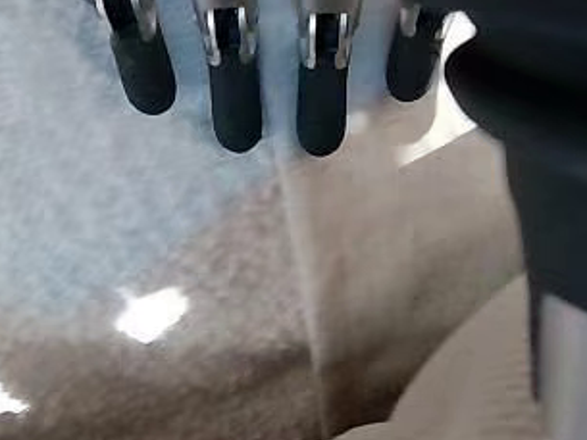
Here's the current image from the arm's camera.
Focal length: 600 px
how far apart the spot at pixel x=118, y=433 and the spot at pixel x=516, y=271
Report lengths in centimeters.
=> About 14 centimeters apart.
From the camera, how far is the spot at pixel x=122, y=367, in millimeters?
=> Looks like 188 millimeters.
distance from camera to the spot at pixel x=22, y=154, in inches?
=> The depth is 6 inches.
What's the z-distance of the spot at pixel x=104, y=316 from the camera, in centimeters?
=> The camera is 18 centimeters from the spot at pixel x=104, y=316.
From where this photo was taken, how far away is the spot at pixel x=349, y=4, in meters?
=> Estimated at 0.14 meters.
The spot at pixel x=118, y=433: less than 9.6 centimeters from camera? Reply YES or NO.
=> NO.
